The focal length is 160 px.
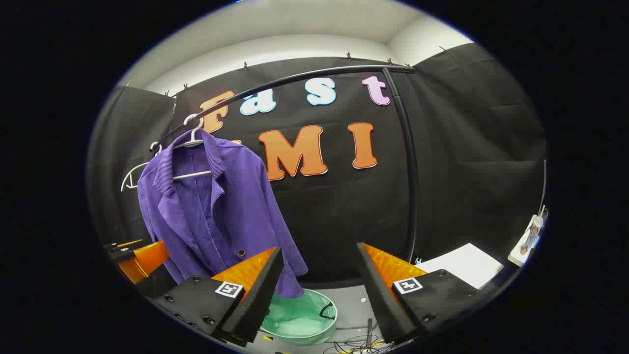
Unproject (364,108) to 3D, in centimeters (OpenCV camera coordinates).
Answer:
(32.8, -54.5, 90.6)

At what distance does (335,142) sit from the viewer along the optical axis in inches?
37.16

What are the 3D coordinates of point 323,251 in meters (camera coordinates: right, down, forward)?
(0.062, 0.588, 1.060)

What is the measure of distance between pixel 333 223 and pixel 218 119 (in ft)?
3.70

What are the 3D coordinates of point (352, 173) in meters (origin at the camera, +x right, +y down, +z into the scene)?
(0.232, -0.056, 0.971)

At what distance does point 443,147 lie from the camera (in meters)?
0.93

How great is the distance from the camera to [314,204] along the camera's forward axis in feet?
3.27

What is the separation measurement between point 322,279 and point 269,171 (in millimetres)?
1107

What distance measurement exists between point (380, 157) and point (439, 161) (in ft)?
1.77

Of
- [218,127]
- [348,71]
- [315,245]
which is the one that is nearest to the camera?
[348,71]

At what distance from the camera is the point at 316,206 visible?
999 millimetres

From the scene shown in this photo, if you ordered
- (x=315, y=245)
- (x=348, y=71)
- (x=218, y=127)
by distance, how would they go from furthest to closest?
(x=315, y=245)
(x=218, y=127)
(x=348, y=71)

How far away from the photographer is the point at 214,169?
33.7 centimetres

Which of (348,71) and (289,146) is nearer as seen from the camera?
(348,71)

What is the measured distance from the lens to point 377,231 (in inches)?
40.06

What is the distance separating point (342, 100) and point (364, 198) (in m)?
0.75

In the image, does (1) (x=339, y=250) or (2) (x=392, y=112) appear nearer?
(2) (x=392, y=112)

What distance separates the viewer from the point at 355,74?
858mm

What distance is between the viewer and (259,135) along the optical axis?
2.967 feet

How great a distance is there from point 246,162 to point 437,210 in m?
1.38

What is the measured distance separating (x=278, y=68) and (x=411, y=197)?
47.28 inches

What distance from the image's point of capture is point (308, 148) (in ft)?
3.09

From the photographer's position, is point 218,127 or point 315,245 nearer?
point 218,127
